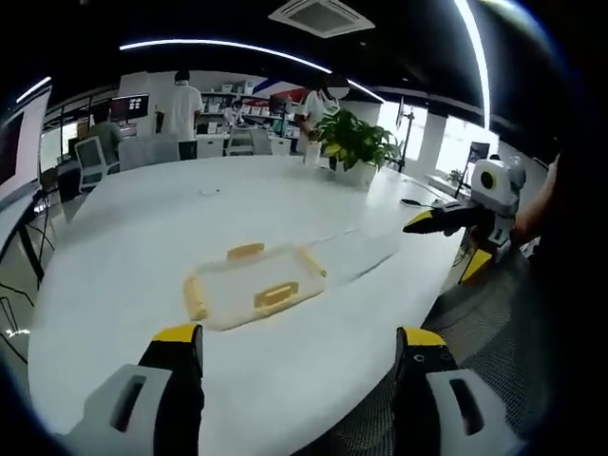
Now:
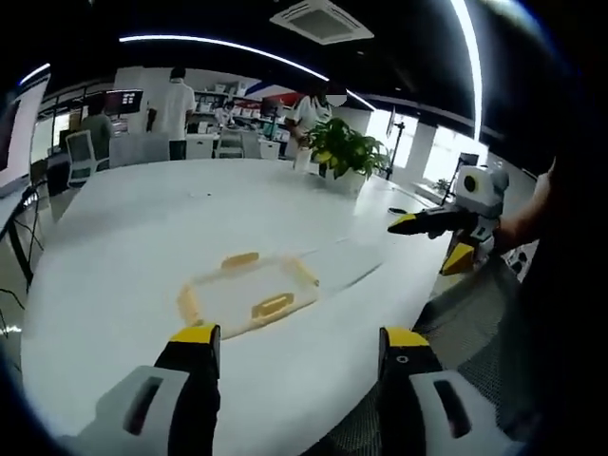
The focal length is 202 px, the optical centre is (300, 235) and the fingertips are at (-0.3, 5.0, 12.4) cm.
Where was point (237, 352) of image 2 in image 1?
[240, 343]
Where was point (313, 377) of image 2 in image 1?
[319, 370]
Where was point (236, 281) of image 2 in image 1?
[241, 271]
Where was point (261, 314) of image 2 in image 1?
[264, 304]
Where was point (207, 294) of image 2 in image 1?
[212, 284]
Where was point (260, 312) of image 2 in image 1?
[263, 301]
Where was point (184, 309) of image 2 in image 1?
[188, 298]
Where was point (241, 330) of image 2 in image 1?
[244, 320]
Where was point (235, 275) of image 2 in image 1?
[240, 265]
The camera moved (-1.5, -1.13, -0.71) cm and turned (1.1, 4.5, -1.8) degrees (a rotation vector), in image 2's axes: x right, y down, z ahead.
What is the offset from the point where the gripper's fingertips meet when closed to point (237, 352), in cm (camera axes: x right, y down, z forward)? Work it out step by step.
In image 1: (240, 343)
Lens distortion: too large to triangulate
Depth ≈ 18.9 cm
Right of the camera ≈ -7.1 cm
Down from the camera ≈ 13.1 cm
From the fingertips = (right, down, depth) - fingertips = (-7.1, 13.1, 18.9) - (-0.3, 5.0, 12.4) = (-6.8, 8.1, 6.5) cm
Between the fingers? no
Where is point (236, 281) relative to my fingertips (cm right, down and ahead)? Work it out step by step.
In image 1: (241, 271)
Lens distortion: too large to triangulate
Depth ≈ 28.6 cm
Right of the camera ≈ -9.7 cm
Down from the camera ≈ 7.0 cm
From the fingertips = (right, down, depth) - fingertips = (-9.7, 7.0, 28.6) - (-0.3, 5.0, 12.4) = (-9.4, 2.0, 16.2) cm
Between the fingers? no
